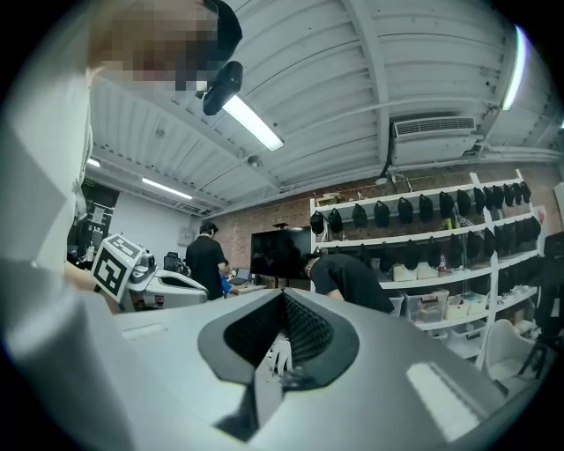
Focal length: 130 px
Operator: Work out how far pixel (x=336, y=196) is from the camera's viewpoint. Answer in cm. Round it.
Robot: Approximately 149 cm.
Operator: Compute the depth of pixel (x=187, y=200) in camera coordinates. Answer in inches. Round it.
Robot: Maybe 137 in.
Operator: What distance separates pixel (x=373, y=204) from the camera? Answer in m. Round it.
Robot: I'd estimate 1.20 m.
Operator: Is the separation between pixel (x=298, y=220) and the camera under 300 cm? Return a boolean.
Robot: True
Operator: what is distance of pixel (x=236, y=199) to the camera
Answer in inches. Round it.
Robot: About 144 in from the camera.
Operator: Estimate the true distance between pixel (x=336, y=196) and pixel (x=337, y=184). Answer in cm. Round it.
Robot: That's roughly 77 cm.
